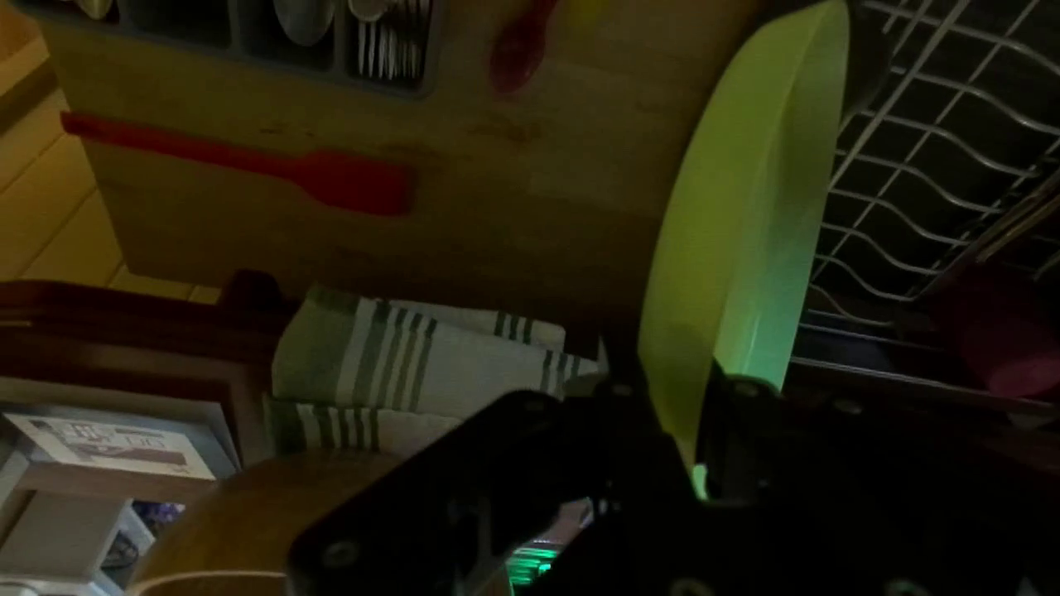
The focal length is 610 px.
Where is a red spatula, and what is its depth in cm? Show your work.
Position in the image: (348, 177)
Edge pixels: (66, 131), (413, 193)
Span in the image = √((413 − 66)² + (193 − 131)²) = 352 px
Real span ≈ 26.8 cm
Distance = focal length × real span ÷ span in the image = 610 × 26.8 ÷ 352 = 46.4 cm
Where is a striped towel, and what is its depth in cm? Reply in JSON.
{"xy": [414, 357], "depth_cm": 43.9}
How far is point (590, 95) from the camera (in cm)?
44.6
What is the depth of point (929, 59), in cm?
37.2
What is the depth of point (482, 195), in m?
0.512
